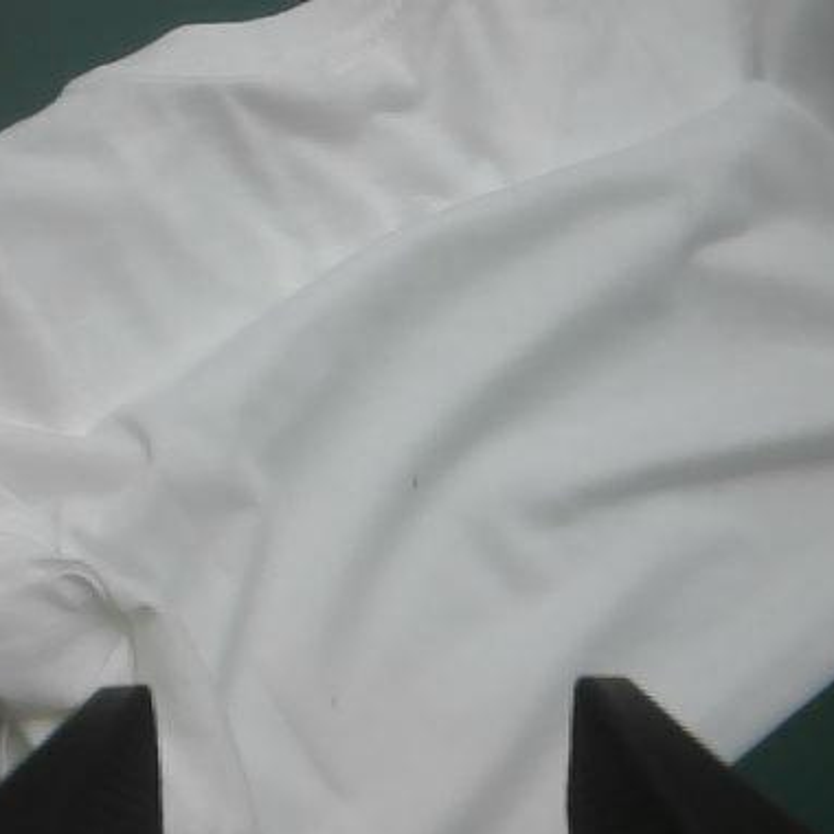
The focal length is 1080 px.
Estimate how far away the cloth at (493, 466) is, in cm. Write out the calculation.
True size ≈ 31.9 cm
Endpoints: (148, 48), (732, 756)
Apparent size = √((732 - 148)² + (756 - 48)²) = 918 px
Depth = focal length · true size / apparent size = 1080 · 31.9 / 918 = 37.5 cm
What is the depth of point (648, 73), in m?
0.423
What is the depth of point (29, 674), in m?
0.302
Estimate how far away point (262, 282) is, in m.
0.377
